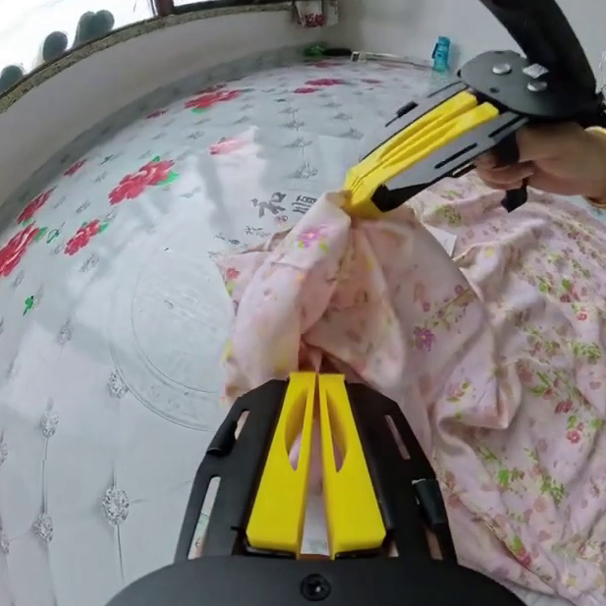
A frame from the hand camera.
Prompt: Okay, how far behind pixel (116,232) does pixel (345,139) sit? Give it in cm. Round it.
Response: 10

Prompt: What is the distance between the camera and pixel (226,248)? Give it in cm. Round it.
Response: 31

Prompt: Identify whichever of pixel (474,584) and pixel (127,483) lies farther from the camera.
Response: pixel (127,483)

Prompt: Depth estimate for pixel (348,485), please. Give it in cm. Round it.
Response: 6

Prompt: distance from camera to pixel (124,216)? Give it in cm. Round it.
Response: 38

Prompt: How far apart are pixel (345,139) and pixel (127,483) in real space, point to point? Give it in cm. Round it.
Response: 57

